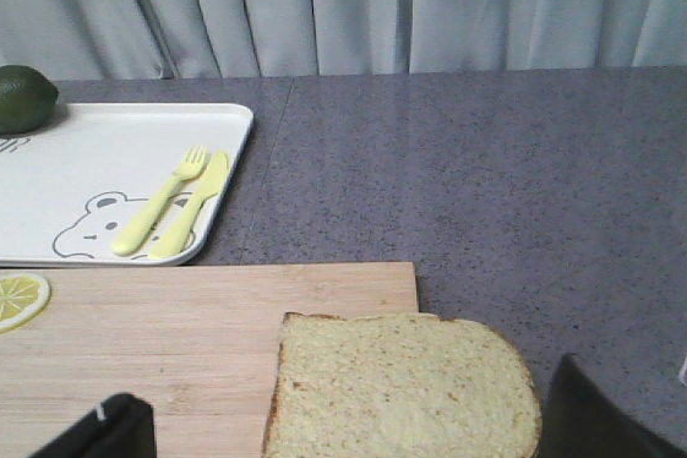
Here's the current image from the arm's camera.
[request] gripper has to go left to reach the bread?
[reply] Nope
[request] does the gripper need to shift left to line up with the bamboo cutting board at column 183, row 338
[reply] Yep
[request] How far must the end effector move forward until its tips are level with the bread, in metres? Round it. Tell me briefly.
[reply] 0.18 m in the pointing direction.
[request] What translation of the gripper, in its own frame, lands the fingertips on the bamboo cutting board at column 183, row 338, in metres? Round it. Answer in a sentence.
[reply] You'd move 0.10 m to the left, 0.11 m down and 0.25 m forward.
